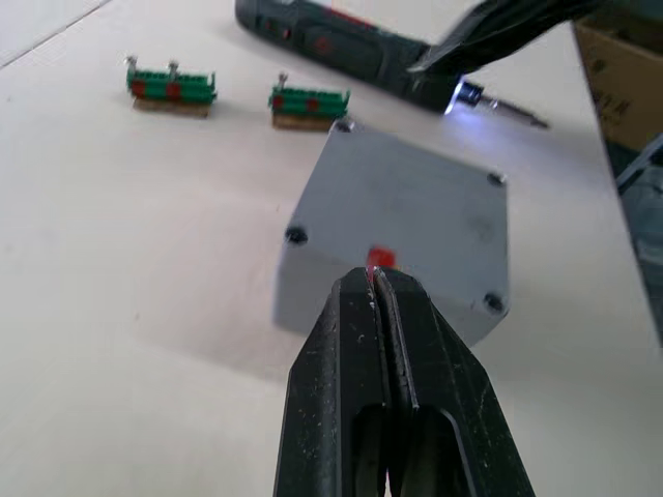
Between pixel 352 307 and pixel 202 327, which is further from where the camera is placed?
pixel 202 327

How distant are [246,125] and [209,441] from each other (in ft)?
0.584

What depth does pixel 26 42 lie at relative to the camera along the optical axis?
0.251 metres

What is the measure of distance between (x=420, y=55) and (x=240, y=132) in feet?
0.442

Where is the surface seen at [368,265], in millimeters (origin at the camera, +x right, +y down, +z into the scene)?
(11, 5, 121)

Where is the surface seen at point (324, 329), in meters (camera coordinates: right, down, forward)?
(-0.001, 0.014, 0.071)

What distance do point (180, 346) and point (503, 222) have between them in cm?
13.1

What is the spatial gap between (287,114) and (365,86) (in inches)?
3.08

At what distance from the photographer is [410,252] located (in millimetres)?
129

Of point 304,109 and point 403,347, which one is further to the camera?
point 304,109

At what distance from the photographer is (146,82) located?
23.1cm

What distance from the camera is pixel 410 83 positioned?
10.96 inches

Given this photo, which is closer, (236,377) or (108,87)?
(236,377)

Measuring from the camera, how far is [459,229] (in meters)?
0.140

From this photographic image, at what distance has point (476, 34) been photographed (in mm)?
219

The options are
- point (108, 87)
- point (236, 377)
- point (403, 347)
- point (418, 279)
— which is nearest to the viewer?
point (403, 347)

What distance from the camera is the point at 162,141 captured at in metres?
0.225

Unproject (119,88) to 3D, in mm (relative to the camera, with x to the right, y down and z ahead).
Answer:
(-129, -96, 244)

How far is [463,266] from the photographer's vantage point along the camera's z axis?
0.429 feet

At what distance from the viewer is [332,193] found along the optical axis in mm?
138

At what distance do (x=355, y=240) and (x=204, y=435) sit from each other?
86mm

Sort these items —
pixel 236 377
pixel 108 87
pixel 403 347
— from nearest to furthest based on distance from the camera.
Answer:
pixel 403 347 < pixel 236 377 < pixel 108 87

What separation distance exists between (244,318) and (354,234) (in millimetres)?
69
